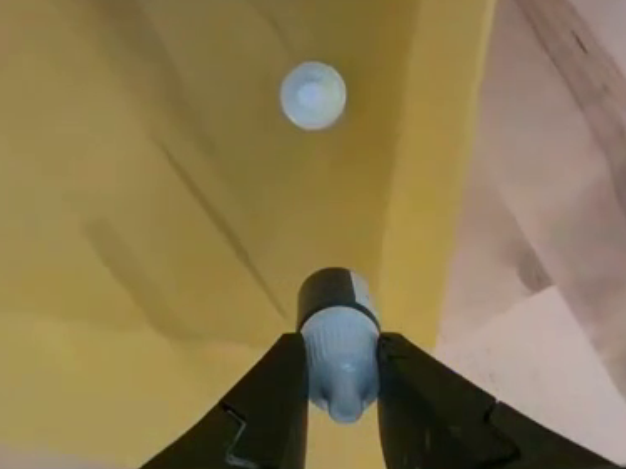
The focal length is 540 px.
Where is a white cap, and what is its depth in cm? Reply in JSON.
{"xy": [314, 87], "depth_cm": 13.7}
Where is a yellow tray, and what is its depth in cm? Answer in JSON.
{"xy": [62, 209], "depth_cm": 19.9}
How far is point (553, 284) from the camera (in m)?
0.190
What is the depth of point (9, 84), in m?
0.187
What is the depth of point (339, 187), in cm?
18.7
